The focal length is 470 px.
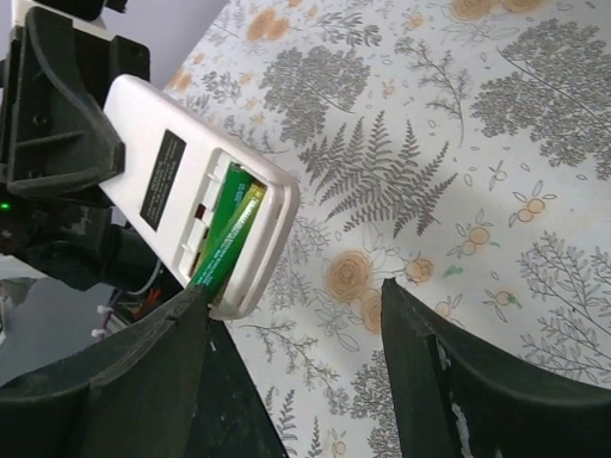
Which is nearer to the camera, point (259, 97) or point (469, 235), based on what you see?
point (469, 235)

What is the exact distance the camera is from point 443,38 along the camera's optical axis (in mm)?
371

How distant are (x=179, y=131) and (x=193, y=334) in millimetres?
81

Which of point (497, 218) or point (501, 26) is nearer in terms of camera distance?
point (497, 218)

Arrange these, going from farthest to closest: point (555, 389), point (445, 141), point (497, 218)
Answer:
1. point (445, 141)
2. point (497, 218)
3. point (555, 389)

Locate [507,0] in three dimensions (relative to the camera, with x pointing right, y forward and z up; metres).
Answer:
(0.149, 0.346, 0.168)

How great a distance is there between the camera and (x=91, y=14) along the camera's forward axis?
0.287 m

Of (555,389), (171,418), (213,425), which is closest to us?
(555,389)

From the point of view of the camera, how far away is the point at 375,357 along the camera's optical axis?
0.308 m

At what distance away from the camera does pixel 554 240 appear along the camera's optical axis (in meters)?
0.264

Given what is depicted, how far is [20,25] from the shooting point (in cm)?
25.8

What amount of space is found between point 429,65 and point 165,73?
0.457m

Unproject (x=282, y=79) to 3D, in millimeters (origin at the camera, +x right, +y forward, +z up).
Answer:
(-25, 493, 157)

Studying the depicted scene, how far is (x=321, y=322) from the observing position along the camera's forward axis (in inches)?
13.61

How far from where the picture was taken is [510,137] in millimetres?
305

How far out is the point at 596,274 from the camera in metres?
0.245

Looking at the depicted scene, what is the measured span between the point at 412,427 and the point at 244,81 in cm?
49.1

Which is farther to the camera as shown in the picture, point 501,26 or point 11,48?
point 501,26

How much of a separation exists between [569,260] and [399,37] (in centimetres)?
24.3

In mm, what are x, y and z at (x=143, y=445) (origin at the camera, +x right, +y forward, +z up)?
(-31, 87, -41)

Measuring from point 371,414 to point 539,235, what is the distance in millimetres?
149

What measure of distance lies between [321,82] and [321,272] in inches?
7.59

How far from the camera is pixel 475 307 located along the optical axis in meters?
0.279
